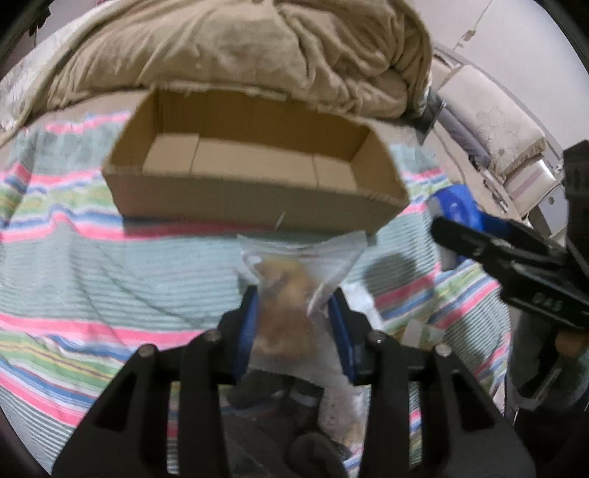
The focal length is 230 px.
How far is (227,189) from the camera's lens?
0.145m

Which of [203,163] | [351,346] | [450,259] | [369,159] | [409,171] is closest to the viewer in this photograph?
[351,346]

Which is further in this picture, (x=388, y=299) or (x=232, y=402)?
(x=388, y=299)

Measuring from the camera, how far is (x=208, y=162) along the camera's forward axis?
0.700 ft

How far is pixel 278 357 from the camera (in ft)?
0.375

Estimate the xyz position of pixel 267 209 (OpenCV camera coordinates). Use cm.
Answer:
(-2.0, -2.2, 17.1)

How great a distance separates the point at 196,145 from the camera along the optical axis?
214 mm

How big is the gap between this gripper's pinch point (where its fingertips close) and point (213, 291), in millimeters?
66

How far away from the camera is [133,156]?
0.153 meters

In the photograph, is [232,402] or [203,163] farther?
[203,163]

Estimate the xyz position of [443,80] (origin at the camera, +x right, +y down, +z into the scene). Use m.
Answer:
(1.017, -1.059, 0.978)

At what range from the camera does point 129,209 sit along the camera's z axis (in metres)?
0.148

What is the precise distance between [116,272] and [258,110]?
0.202 metres

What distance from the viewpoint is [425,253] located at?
253 mm

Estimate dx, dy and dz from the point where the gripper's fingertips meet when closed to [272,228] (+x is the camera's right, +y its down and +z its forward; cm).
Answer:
(-1.7, -4.3, 6.8)

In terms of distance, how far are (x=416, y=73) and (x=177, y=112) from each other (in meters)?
0.609

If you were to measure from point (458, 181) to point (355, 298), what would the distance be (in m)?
0.627

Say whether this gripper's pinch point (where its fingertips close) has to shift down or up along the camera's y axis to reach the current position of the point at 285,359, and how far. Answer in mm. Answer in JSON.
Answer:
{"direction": "down", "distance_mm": 33}

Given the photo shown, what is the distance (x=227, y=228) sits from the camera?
186 millimetres

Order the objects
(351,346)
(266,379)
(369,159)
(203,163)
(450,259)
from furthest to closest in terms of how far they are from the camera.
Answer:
(369,159) > (203,163) > (266,379) > (450,259) > (351,346)

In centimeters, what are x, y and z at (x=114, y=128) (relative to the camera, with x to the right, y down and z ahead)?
(-21.8, -13.4, 18.7)

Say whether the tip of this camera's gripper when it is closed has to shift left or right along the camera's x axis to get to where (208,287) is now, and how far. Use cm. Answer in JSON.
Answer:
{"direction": "left", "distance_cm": 6.3}

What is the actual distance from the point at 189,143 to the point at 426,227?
315 mm

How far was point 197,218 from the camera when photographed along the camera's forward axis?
0.174m

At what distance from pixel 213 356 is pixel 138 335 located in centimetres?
11.0

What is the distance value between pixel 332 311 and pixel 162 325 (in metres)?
0.125

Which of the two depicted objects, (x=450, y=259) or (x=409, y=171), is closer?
(x=450, y=259)
